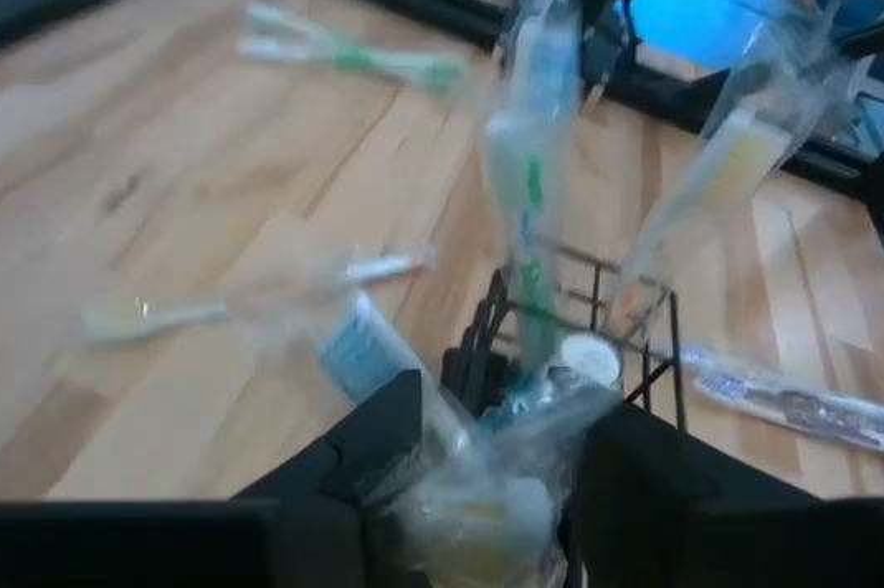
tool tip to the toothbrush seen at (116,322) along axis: 145 millimeters
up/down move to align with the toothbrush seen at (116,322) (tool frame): down by 47 millimeters
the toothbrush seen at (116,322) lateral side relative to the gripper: left
